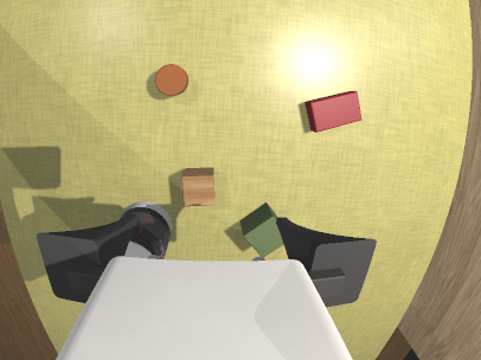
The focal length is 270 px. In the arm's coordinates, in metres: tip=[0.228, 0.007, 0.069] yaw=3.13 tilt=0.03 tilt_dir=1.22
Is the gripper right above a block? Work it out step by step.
Block: at (198, 186)
Where the gripper would land: (209, 164)
Offset right in the picture ≈ -0.009 m
Offset up in the picture ≈ -0.013 m
Picture right, in the arm's axes = (cos(yaw), sin(yaw)) = (cos(3.13), sin(3.13)) = (-1.000, 0.012)
Picture up, in the arm's axes = (-sin(yaw), cos(yaw)) = (-0.012, -1.000)
Move = offset right * picture right + offset up * picture up = -0.009 * (-1.000, 0.012) + (-0.013) * (-0.012, -1.000) = (0.009, 0.013) m
Goal = tip + move = (0.228, 0.007) + (0.009, 0.013) = (0.237, 0.020) m
Length of the move = sqrt(0.009^2 + 0.013^2) = 0.016 m
Lined up (within 0.02 m)? 0.016 < 0.02, so yes
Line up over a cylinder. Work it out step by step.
Cylinder: at (171, 79)
Where the gripper would land: (209, 164)
Offset right in the picture ≈ -0.034 m
Offset up in the picture ≈ 0.079 m
Picture right, in the arm's axes = (cos(yaw), sin(yaw)) = (cos(3.13), sin(3.13)) = (-1.000, 0.012)
Picture up, in the arm's axes = (-sin(yaw), cos(yaw)) = (-0.012, -1.000)
Move = offset right * picture right + offset up * picture up = -0.034 * (-1.000, 0.012) + 0.079 * (-0.012, -1.000) = (0.033, -0.079) m
Goal = tip + move = (0.228, 0.007) + (0.033, -0.079) = (0.261, -0.072) m
Length of the move = sqrt(0.033^2 + (-0.079)^2) = 0.086 m
Already lined up (within 0.02 m)? 0.086 >= 0.02, so no
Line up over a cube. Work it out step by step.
Cube: at (262, 230)
Where the gripper would land: (209, 164)
Offset right in the picture ≈ 0.051 m
Offset up in the picture ≈ -0.054 m
Picture right, in the arm's axes = (cos(yaw), sin(yaw)) = (cos(3.13), sin(3.13)) = (-1.000, 0.012)
Picture up, in the arm's axes = (-sin(yaw), cos(yaw)) = (-0.012, -1.000)
Move = offset right * picture right + offset up * picture up = 0.051 * (-1.000, 0.012) + (-0.054) * (-0.012, -1.000) = (-0.050, 0.055) m
Goal = tip + move = (0.228, 0.007) + (-0.050, 0.055) = (0.178, 0.062) m
Length of the move = sqrt((-0.050)^2 + 0.055^2) = 0.074 m
Already lined up (within 0.02 m)? 0.074 >= 0.02, so no
